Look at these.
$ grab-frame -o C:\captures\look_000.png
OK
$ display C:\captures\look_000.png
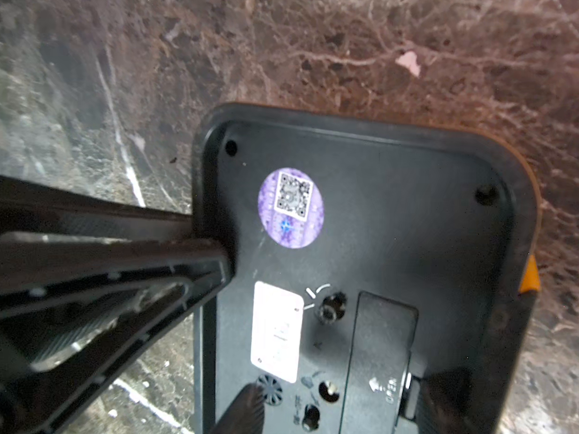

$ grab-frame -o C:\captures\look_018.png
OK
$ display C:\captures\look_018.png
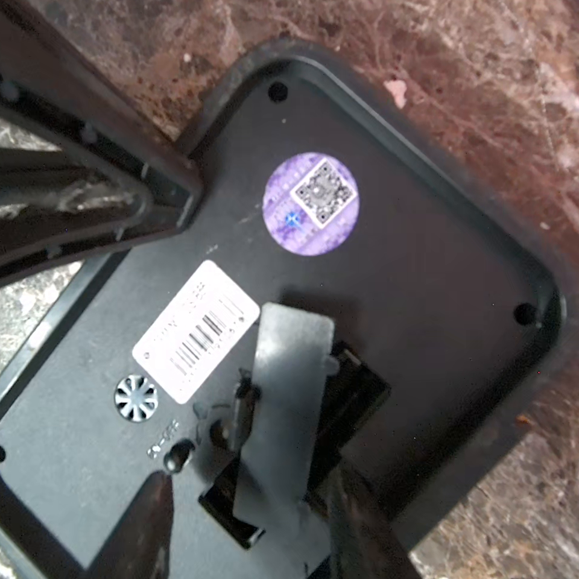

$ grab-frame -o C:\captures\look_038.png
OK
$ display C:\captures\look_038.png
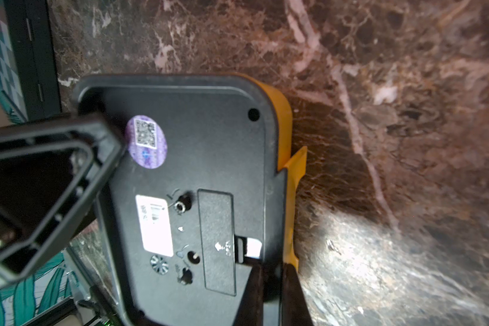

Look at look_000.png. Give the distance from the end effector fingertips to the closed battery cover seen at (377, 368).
Estimated at 14 millimeters.
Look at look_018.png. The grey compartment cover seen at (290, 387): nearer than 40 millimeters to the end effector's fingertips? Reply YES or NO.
YES
